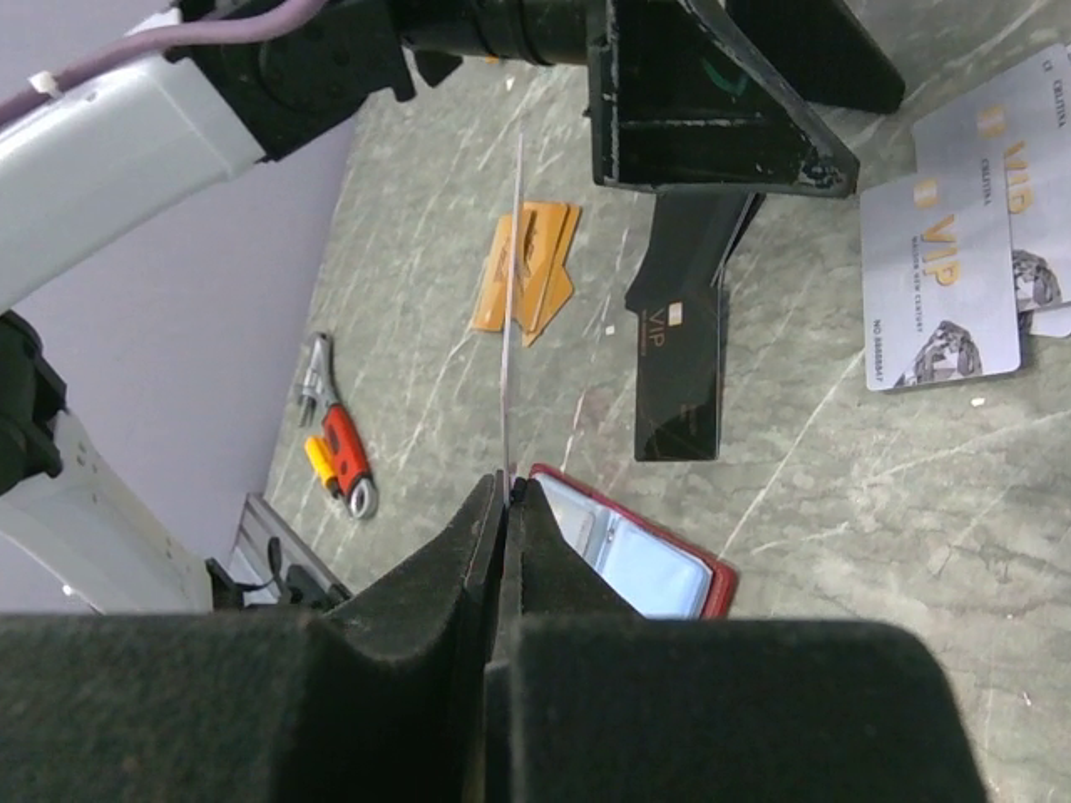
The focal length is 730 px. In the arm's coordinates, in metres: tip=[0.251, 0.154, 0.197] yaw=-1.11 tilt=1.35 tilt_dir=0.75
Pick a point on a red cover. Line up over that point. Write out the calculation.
Red cover: at (725, 576)
Where the gripper would land: (931, 559)
Offset right in the picture ≈ -0.088 m
Offset up in the picture ≈ 0.001 m
Picture right, in the arm's axes = (cos(yaw), sin(yaw)) = (cos(-1.11), sin(-1.11)) = (0.445, -0.896)
Picture up, in the arm's axes = (-sin(yaw), cos(yaw)) = (0.896, 0.445)
Move = offset right × picture right + offset up × picture up = -0.088 × (0.445, -0.896) + 0.001 × (0.896, 0.445) = (-0.038, 0.079) m
Target = tip + move = (0.251, 0.154) + (-0.038, 0.079) = (0.213, 0.233) m
Length of the move = √((-0.038)² + 0.079²) = 0.088 m
Lined up to begin with (within 0.02 m)? 0.088 ≥ 0.02, so no
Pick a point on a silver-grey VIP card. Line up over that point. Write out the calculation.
Silver-grey VIP card: at (1019, 116)
Where the gripper would land: (931, 559)
Offset right in the picture ≈ 0.062 m
Offset up in the picture ≈ 0.150 m
Picture right, in the arm's axes = (cos(yaw), sin(yaw)) = (cos(-1.11), sin(-1.11)) = (0.445, -0.896)
Picture up, in the arm's axes = (-sin(yaw), cos(yaw)) = (0.896, 0.445)
Move = offset right × picture right + offset up × picture up = 0.062 × (0.445, -0.896) + 0.150 × (0.896, 0.445) = (0.162, 0.011) m
Target = tip + move = (0.251, 0.154) + (0.162, 0.011) = (0.413, 0.165) m
Length of the move = √(0.162² + 0.011²) = 0.162 m
Lined up to begin with (within 0.02 m)? 0.162 ≥ 0.02, so no
